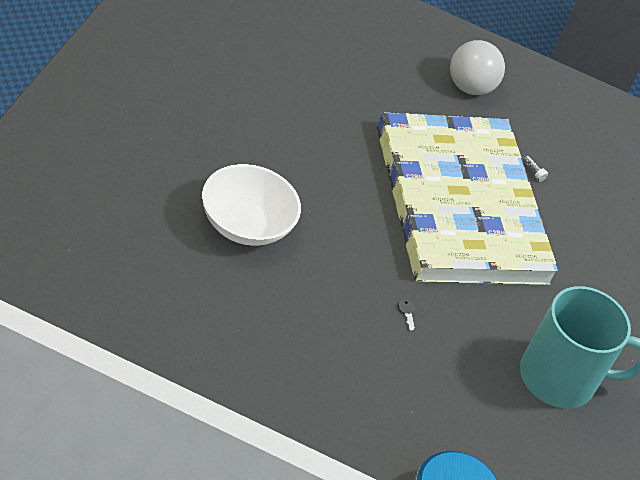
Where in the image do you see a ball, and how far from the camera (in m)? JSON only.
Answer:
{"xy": [477, 67], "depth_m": 1.804}

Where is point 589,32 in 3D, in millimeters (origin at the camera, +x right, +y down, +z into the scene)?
(486, -374, 2709)

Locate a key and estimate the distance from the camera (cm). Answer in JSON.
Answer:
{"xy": [407, 312], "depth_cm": 159.3}

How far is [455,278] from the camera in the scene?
1639 mm

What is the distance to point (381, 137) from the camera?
175.5 centimetres

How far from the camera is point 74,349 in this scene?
113.6 centimetres

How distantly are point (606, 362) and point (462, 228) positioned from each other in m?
0.243

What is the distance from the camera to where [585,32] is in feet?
8.899

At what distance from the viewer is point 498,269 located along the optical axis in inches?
64.38

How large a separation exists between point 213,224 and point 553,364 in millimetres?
381

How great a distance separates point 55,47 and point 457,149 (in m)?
1.244

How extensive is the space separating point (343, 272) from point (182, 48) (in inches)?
14.44

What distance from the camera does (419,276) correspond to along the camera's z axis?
5.334ft

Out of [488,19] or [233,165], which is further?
[488,19]

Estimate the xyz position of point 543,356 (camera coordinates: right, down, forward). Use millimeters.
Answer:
(228, 119, 1531)

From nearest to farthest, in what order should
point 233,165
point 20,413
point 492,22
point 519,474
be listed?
point 20,413 < point 519,474 < point 233,165 < point 492,22

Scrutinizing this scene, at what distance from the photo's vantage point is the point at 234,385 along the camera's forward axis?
148.3 centimetres

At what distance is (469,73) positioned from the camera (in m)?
1.808
